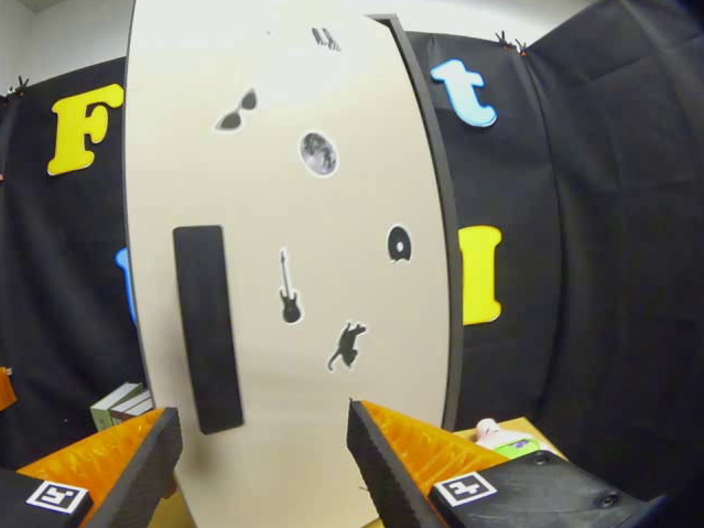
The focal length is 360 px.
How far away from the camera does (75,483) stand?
0.194 ft

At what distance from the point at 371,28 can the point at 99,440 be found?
0.531 m

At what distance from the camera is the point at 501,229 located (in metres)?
0.990

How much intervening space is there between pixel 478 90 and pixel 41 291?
60.25 inches

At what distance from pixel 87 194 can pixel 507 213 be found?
1208mm

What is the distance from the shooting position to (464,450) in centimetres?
10.0

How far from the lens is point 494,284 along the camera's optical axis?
0.987m

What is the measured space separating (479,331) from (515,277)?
0.687 feet

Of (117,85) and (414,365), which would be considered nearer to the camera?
(414,365)

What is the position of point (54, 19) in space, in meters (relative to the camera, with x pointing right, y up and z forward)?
(-1.067, 1.135, 0.673)

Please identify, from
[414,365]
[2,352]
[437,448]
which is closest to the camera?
[437,448]

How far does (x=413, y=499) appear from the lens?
76mm

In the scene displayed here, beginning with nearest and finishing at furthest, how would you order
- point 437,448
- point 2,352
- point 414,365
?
point 437,448
point 414,365
point 2,352

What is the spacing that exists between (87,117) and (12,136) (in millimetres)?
331

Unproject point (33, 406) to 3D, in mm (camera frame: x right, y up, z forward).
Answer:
(-939, -544, 678)

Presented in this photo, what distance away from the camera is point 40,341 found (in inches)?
27.86

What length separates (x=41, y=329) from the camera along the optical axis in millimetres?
710

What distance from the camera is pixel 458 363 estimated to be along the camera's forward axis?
0.428 metres

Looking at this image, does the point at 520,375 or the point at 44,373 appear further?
the point at 520,375

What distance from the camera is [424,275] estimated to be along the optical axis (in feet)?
1.273

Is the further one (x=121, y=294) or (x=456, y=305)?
(x=121, y=294)

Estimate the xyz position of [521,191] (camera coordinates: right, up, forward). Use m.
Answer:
(0.551, 0.242, 1.004)

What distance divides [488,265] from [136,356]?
1.018 metres
